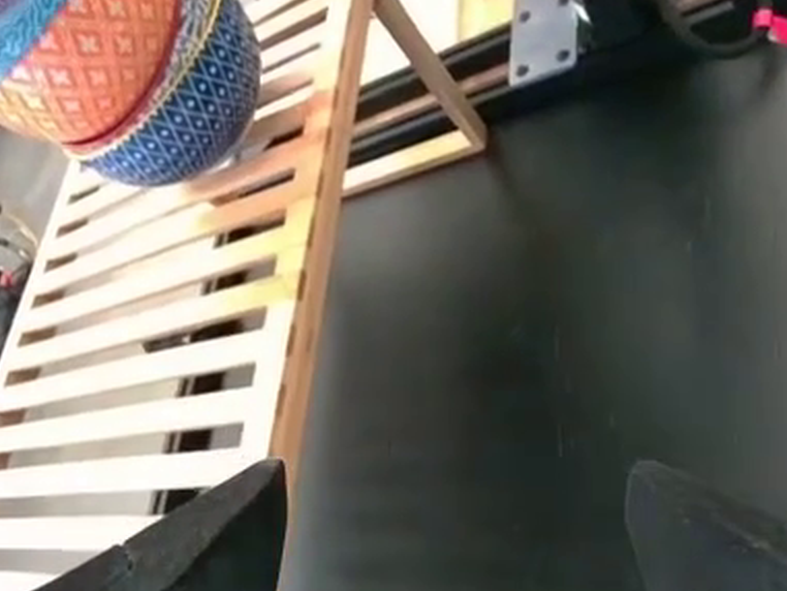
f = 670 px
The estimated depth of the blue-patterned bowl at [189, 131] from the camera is 12in.
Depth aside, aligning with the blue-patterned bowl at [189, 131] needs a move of 4in to the left and 2in up.
